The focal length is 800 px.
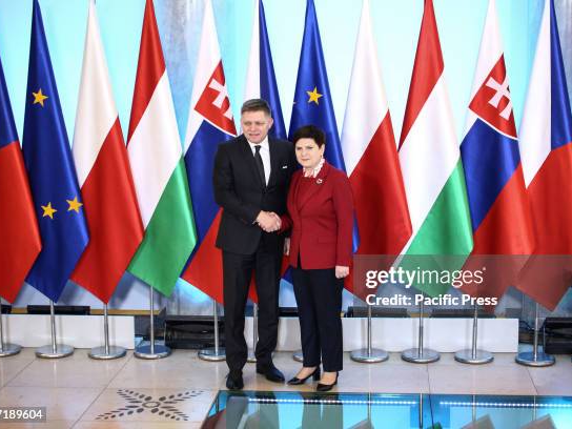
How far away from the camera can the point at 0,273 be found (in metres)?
4.72

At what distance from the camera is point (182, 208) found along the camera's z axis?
459 cm

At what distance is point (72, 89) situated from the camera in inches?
203

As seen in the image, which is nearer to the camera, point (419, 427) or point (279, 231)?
point (419, 427)

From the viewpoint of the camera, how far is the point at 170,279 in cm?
469

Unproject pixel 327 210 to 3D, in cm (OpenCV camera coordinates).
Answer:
(20, -2, 391)

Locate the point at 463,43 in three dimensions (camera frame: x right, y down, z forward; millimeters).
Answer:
(1105, -1066, 4987)

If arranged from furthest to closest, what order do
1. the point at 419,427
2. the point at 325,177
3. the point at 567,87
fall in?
the point at 567,87
the point at 325,177
the point at 419,427

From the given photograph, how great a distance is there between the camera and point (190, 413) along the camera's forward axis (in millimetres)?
3834

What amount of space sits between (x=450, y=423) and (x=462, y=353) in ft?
7.69

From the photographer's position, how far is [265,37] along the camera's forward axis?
4.55m

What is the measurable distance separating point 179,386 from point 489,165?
2.10m

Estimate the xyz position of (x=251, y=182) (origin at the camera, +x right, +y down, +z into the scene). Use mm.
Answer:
(-174, -163, 4084)

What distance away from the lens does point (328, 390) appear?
4.13 metres

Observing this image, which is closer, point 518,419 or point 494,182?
point 518,419

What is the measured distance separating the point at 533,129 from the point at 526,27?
78cm

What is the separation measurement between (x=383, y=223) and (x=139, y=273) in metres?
1.45

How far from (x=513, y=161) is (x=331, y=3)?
60.5 inches

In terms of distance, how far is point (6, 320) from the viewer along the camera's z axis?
4.99 meters

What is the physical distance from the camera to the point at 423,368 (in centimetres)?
454

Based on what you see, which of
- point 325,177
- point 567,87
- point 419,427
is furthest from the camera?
point 567,87

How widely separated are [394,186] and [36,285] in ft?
7.14
